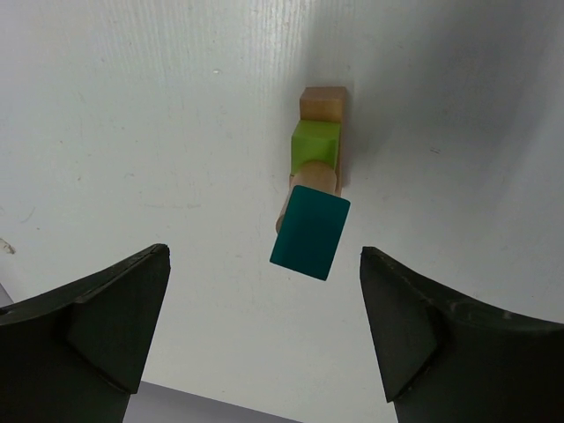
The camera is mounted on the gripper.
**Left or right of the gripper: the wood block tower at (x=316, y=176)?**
Right for the wood block tower at (x=316, y=176).

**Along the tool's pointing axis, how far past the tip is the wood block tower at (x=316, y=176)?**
50 mm along the approach axis.

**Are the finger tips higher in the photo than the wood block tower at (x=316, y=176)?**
No.

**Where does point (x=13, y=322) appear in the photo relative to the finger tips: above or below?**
Point (x=13, y=322) appears below the finger tips in the photo.

